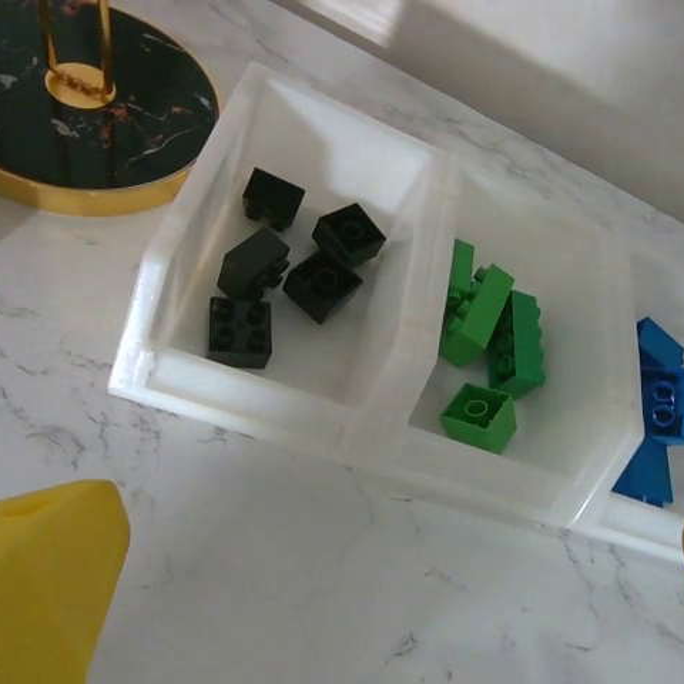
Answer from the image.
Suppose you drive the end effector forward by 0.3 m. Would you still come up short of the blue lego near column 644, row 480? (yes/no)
No
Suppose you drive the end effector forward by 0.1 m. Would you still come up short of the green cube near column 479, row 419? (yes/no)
Yes
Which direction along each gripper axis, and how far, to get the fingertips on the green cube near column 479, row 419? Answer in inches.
1.6 in to the right; 4.9 in down; 7.4 in forward
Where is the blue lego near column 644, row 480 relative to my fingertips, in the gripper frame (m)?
0.144 m to the right; 0.168 m down; 0.185 m forward
